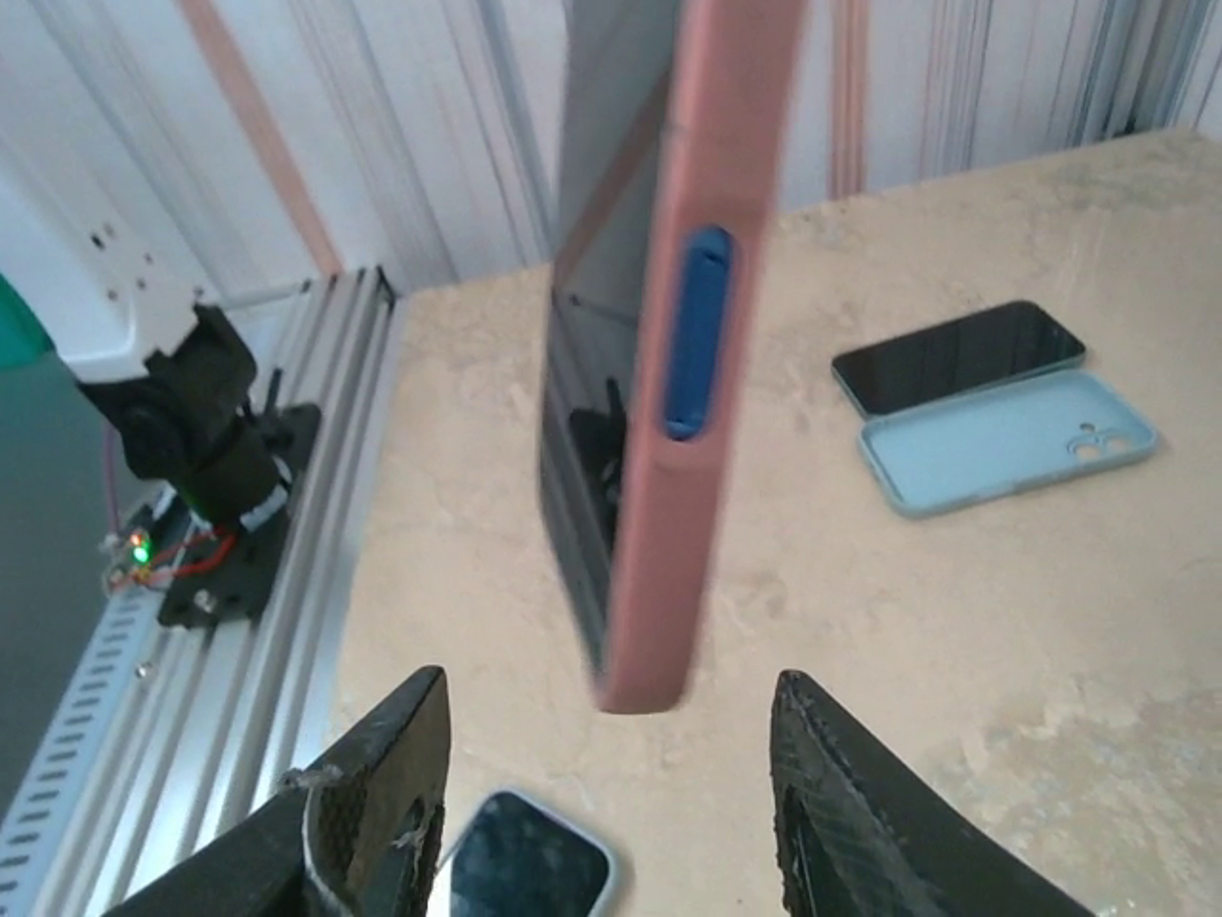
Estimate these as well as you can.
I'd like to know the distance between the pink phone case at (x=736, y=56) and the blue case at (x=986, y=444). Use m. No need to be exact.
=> 0.43 metres.
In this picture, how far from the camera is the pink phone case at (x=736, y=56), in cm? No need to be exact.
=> 7 centimetres.
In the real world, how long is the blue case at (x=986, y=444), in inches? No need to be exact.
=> 6 inches.
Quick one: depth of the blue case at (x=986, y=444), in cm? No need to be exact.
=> 44 centimetres.
